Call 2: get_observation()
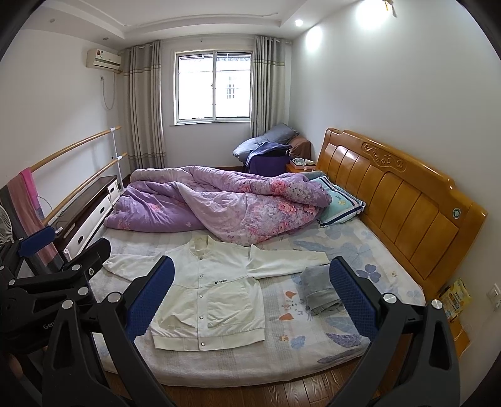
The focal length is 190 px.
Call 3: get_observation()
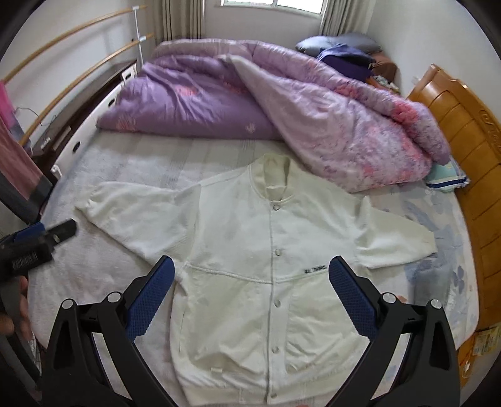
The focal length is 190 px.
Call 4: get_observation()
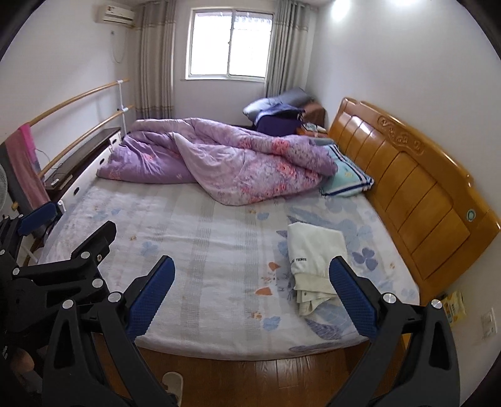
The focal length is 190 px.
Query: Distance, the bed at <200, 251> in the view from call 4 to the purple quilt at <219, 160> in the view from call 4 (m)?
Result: 0.59 m or so.
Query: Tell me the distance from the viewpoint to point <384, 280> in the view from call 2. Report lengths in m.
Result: Maybe 0.86 m.
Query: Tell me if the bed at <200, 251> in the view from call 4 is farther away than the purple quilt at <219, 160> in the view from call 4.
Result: no
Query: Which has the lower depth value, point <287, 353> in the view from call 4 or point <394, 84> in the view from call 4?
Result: That's point <287, 353> in the view from call 4.
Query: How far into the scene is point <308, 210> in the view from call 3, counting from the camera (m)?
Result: Approximately 0.56 m.
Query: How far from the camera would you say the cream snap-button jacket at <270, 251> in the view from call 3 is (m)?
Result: About 0.49 m from the camera.
